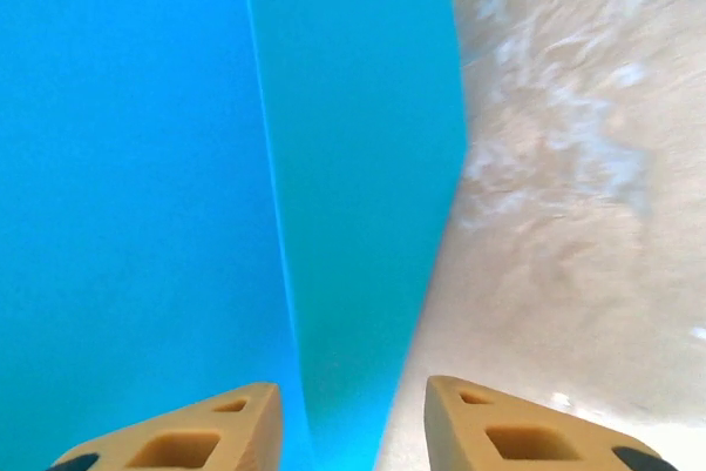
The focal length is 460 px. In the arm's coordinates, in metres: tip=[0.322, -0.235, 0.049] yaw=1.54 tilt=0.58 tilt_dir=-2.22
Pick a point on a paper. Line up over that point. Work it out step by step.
Paper: pixel (151, 188)
Where the gripper would land: (406, 347)
Offset right in the image ≈ -0.075 m
Offset up in the image ≈ 0.042 m
Image right, in the arm's axes = (cos(yaw), sin(yaw)) = (cos(1.54), sin(1.54)) = (0.031, 1.000)
Image up, in the arm's axes = (-sin(yaw), cos(yaw)) = (-1.000, 0.031)
Move = offset right × image right + offset up × image up = -0.075 × (0.031, 1.000) + 0.042 × (-1.000, 0.031) = (-0.044, -0.074) m
Target = tip + move = (0.322, -0.235) + (-0.044, -0.074) = (0.278, -0.309) m
Length of the move = √((-0.044)² + (-0.074)²) = 0.086 m
Lined up before the move (within 0.02 m)? 0.086 ≥ 0.02, so no
